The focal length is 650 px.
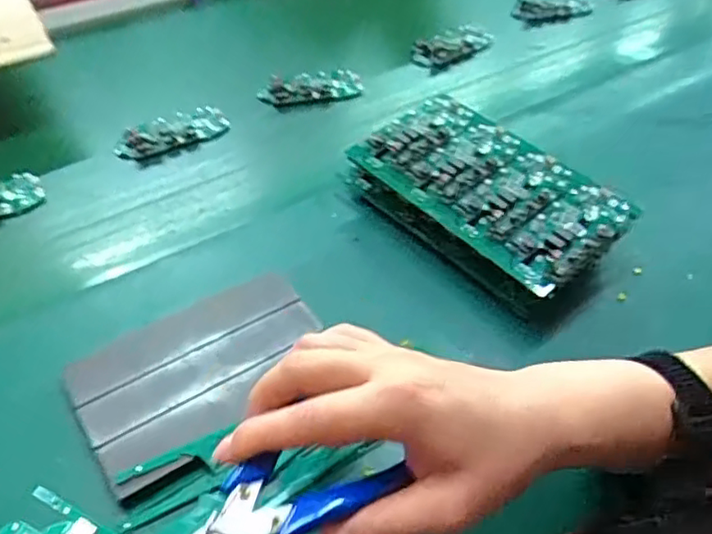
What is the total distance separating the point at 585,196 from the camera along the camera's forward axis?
1.498 feet

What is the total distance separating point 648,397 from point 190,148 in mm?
421

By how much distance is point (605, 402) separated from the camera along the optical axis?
30.2cm

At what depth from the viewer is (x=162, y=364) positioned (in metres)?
0.393

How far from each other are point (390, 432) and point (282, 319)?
6.73 inches

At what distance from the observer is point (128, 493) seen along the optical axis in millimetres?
342

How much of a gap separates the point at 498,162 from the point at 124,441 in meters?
0.315

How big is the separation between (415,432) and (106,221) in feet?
1.144

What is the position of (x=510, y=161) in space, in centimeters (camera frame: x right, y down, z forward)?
(11.5, -7.8, 48.4)

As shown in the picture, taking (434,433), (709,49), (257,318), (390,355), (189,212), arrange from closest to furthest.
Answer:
(434,433) → (390,355) → (257,318) → (189,212) → (709,49)

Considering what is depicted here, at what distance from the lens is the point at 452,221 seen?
0.456 metres

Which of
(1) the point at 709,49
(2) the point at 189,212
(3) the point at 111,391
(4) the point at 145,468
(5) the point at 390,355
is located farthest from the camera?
(1) the point at 709,49

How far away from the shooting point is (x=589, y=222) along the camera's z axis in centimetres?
44.0

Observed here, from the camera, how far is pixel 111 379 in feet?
1.269

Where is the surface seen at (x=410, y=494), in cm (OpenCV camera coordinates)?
(2.2, 9.3, 26.6)

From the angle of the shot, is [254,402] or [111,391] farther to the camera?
[111,391]

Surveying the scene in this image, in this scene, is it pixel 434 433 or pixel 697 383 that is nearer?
pixel 434 433

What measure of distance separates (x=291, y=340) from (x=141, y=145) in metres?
0.255

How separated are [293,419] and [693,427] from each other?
0.612 ft

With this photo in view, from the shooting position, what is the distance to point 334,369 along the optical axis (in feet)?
0.919

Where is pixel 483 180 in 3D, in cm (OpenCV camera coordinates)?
(9.2, -6.2, 47.0)

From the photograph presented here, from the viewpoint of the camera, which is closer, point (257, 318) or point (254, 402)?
point (254, 402)

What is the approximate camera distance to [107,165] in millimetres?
552
